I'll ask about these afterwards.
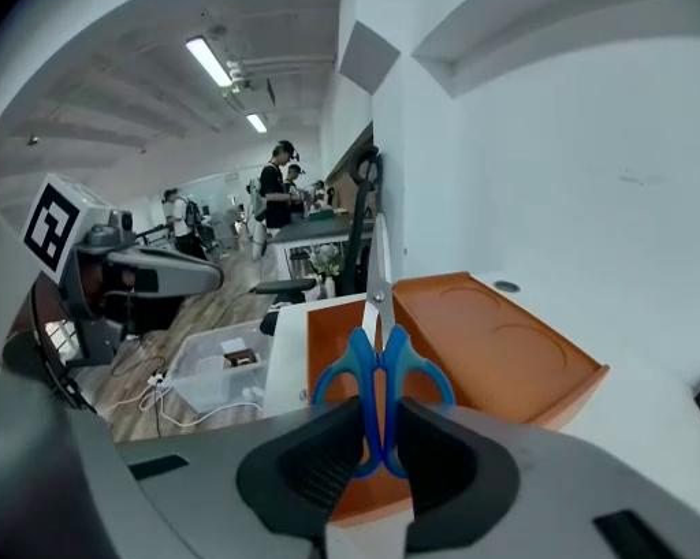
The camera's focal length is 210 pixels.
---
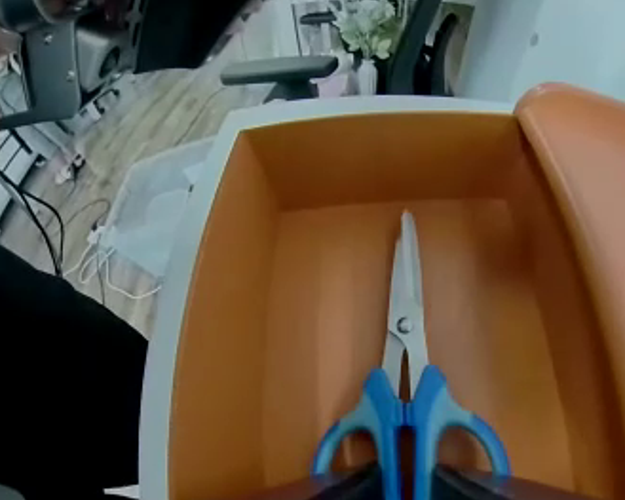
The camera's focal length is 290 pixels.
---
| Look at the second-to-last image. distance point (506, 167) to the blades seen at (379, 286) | 65 centimetres |
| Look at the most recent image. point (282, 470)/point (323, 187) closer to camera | point (282, 470) |
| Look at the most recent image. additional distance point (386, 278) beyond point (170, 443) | 7 centimetres |
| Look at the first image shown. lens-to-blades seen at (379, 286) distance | 13 centimetres |
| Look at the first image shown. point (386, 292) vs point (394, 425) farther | point (386, 292) |
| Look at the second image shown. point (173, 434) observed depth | 8 centimetres |
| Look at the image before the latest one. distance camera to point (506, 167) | 47 centimetres |
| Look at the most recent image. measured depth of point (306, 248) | 17 centimetres |
